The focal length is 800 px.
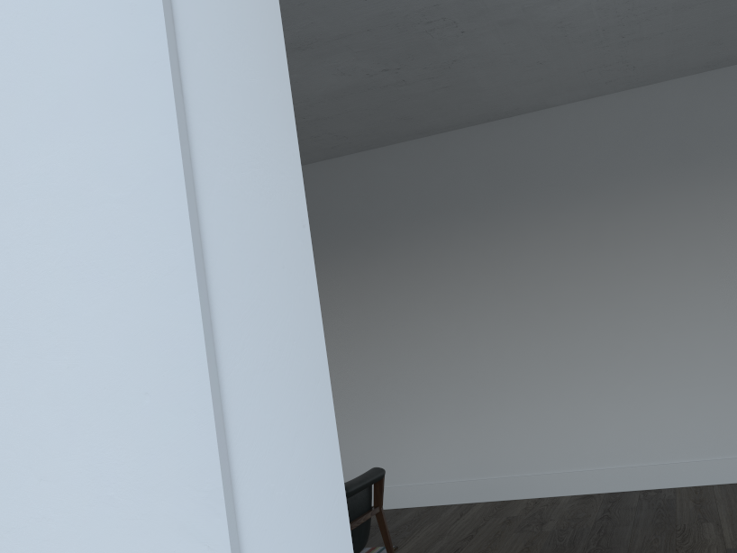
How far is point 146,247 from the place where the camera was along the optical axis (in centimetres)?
150

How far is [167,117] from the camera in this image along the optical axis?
1495 mm

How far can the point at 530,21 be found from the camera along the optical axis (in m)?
4.81

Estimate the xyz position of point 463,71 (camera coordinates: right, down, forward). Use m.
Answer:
(0.66, -1.42, 5.54)

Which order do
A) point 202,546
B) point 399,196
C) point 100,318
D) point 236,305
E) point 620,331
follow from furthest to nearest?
point 399,196 → point 620,331 → point 100,318 → point 202,546 → point 236,305

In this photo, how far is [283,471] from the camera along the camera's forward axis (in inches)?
45.3

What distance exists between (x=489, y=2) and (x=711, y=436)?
12.5 feet

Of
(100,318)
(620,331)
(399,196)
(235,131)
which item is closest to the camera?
(235,131)

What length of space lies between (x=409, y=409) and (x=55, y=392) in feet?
18.5

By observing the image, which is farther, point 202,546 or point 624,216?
point 624,216

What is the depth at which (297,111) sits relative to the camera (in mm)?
5929

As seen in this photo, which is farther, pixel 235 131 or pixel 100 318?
pixel 100 318

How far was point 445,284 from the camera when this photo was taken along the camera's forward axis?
6.98 meters

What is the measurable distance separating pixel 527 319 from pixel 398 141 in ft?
6.39

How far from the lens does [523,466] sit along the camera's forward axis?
6663 mm

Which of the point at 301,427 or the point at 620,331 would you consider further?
the point at 620,331

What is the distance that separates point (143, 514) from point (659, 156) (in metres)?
5.79

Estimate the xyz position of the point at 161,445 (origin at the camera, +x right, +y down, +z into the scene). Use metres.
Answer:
(-0.38, 0.31, 1.47)

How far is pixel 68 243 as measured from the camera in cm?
157

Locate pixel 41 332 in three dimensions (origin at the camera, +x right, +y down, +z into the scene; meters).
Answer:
(-0.64, 0.11, 1.58)

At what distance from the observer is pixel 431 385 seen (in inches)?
275

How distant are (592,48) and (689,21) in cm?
63

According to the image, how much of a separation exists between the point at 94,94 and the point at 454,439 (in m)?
5.76
